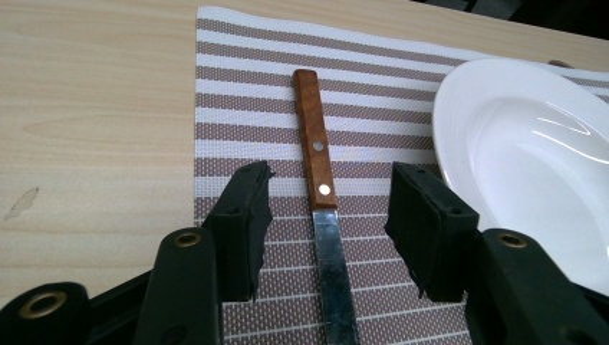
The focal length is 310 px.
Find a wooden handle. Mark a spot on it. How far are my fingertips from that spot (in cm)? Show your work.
Where the fingertips would meet: pixel (331, 193), depth ≈ 11.4 cm
Wooden handle: pixel (313, 137), depth ≈ 18.1 cm
Ahead = object depth - fingertip depth = 18.1 - 11.4 = 6.7 cm
Right of the fingertips ≈ -0.4 cm
Down from the fingertips ≈ -2.8 cm
Distance = √(ahead² + right² + down²) = √(6.7² + (-0.4)² + (-2.8)²) = 7.3 cm
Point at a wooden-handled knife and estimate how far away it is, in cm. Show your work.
Position in the image: (318, 186)
Edges: (311, 208), (335, 205)
Apparent size = √((335 - 311)² + (208 - 205)²) = 24 px
Real size ≈ 1.3 cm
Depth = focal length · real size / apparent size = 310 · 1.3 / 24 = 16.8 cm
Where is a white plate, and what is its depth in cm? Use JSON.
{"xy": [520, 124], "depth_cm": 22.9}
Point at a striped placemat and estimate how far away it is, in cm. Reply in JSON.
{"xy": [381, 74], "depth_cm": 24.1}
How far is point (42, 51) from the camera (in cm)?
17.1
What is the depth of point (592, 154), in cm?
22.9
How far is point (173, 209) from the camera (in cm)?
14.7
